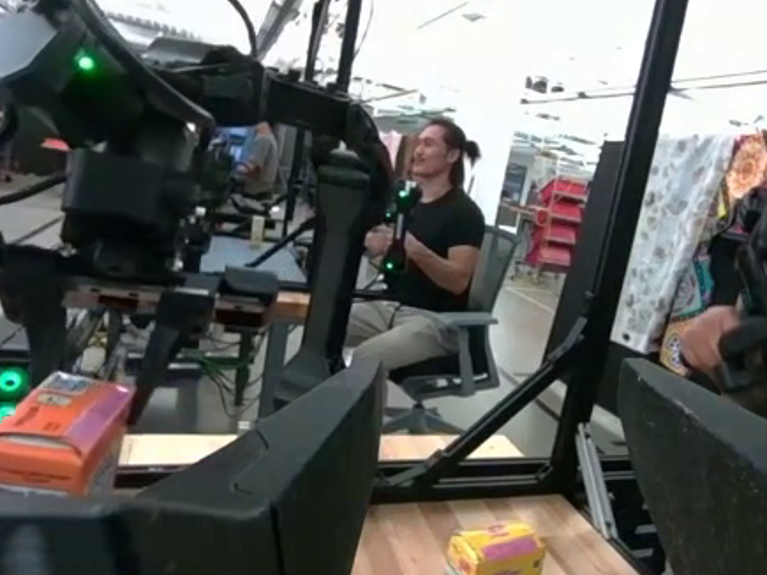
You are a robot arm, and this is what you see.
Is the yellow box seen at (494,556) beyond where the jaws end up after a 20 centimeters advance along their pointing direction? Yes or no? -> yes
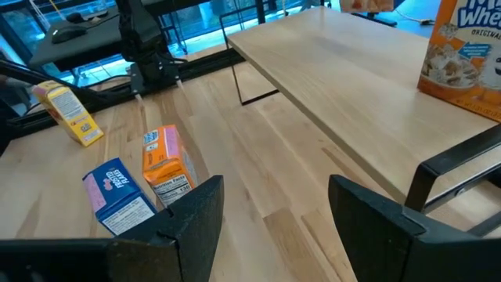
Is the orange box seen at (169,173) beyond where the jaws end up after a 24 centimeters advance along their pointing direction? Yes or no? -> no
